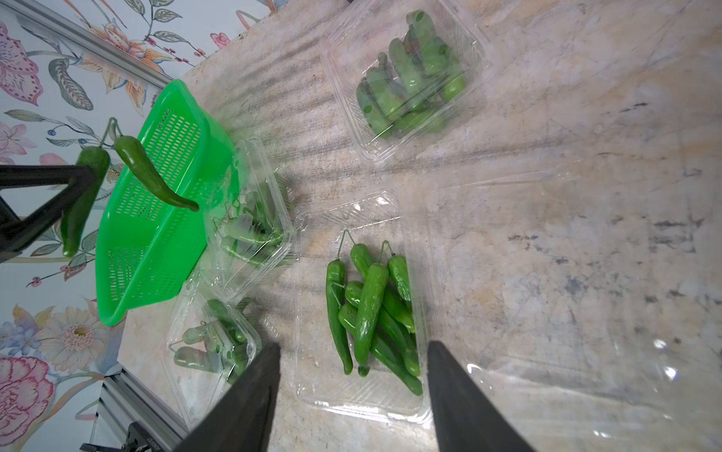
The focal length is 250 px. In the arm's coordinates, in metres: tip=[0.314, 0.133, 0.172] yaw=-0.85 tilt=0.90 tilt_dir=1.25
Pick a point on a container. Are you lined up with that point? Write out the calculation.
Container: at (359, 33)
Going straight down, the gripper lands at: (452, 323)
Gap right in the picture ≈ -0.089 m
Gap up in the picture ≈ 0.359 m
Picture right, in the arm's axes = (cos(yaw), sin(yaw)) = (cos(-0.85), sin(-0.85)) = (0.660, -0.751)
Picture up, in the arm's axes = (-sin(yaw), cos(yaw)) = (0.751, 0.660)
Move = gap right · picture right + gap up · picture up = -0.089 · (0.660, -0.751) + 0.359 · (0.751, 0.660) = (0.211, 0.304) m
New position = tip + move = (0.314, 0.133) + (0.211, 0.304) = (0.525, 0.437) m
Distance to move = √(0.211² + 0.304²) = 0.370 m
Lined up (within 0.02 m)? 0.370 ≥ 0.02, so no
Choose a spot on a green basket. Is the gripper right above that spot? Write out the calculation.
Green basket: at (134, 278)
Going straight down, the gripper lands at: (452, 323)
Gap right in the picture ≈ -0.433 m
Gap up in the picture ≈ 0.041 m
Picture right, in the arm's axes = (cos(yaw), sin(yaw)) = (cos(-0.85), sin(-0.85)) = (0.660, -0.751)
Picture up, in the arm's axes = (-sin(yaw), cos(yaw)) = (0.751, 0.660)
Move = gap right · picture right + gap up · picture up = -0.433 · (0.660, -0.751) + 0.041 · (0.751, 0.660) = (-0.255, 0.352) m
New position = tip + move = (0.314, 0.133) + (-0.255, 0.352) = (0.059, 0.485) m
Distance to move = √((-0.255)² + 0.352²) = 0.435 m
Lined up (within 0.02 m)? 0.435 ≥ 0.02, so no
